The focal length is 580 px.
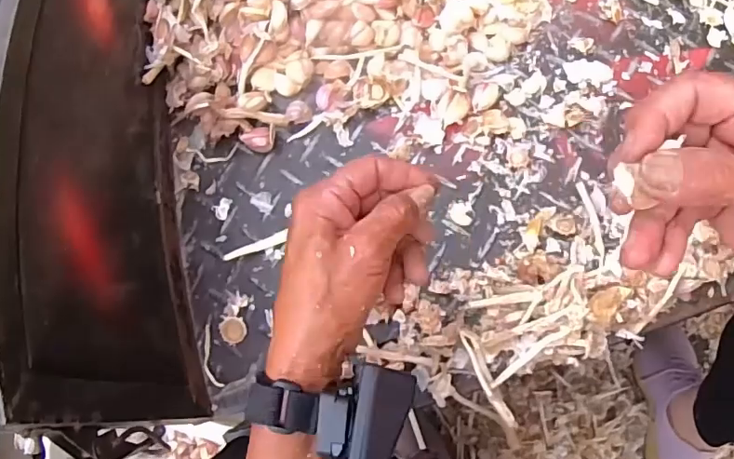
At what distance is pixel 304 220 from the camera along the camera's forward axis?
31.3 centimetres

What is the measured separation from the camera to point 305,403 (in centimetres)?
29.2

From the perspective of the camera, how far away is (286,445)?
0.950 ft

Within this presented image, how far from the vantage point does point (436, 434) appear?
2.435ft

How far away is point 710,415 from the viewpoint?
52.5cm

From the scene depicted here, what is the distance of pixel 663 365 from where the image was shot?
674mm

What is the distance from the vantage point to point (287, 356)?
0.294 meters

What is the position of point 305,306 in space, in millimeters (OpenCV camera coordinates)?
(-33, 39, 298)

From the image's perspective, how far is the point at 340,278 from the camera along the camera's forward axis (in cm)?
29.8

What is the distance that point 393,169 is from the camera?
0.338 metres
